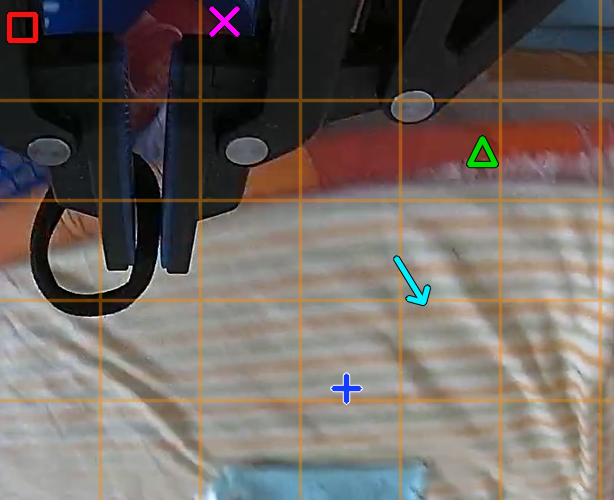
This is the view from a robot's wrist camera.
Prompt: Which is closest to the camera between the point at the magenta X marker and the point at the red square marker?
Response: point at the red square marker

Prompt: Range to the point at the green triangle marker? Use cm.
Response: 20.6

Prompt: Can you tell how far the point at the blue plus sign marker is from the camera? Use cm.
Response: 22.4

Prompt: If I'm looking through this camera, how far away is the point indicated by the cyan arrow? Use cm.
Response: 21.6

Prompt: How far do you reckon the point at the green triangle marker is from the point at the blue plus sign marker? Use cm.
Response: 11.5

